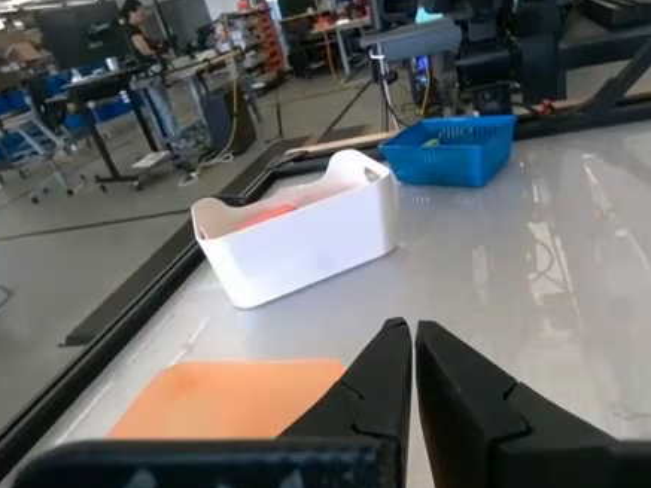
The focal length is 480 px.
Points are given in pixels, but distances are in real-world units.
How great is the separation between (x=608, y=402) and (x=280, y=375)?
186 millimetres

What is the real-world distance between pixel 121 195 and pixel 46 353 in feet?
5.72

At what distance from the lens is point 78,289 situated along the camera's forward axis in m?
2.44

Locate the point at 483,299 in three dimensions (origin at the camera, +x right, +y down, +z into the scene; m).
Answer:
(0.117, 0.041, 0.347)

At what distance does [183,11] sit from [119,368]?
4.16m

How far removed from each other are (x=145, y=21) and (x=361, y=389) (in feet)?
13.86

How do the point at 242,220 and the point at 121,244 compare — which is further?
the point at 121,244

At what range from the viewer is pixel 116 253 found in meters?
2.67

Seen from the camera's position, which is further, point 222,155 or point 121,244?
point 222,155

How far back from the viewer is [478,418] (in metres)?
0.06

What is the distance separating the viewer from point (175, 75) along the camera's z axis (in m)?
3.76

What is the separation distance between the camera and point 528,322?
0.31m

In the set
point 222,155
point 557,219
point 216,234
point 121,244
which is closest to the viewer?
point 557,219

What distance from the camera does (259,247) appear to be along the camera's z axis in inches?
17.42

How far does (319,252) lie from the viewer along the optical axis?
45.2 cm

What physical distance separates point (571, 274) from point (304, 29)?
442.9 centimetres

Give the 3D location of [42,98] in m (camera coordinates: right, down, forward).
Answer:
(-2.159, -1.113, 3.910)

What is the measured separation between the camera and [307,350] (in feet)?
1.21

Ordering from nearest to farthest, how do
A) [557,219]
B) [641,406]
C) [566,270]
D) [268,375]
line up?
[641,406]
[268,375]
[566,270]
[557,219]

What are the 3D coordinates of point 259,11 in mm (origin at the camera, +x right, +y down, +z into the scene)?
(-549, -1990, 4215)

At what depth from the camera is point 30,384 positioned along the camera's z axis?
6.184ft

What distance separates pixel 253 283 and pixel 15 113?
454.5 cm

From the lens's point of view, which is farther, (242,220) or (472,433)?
(242,220)
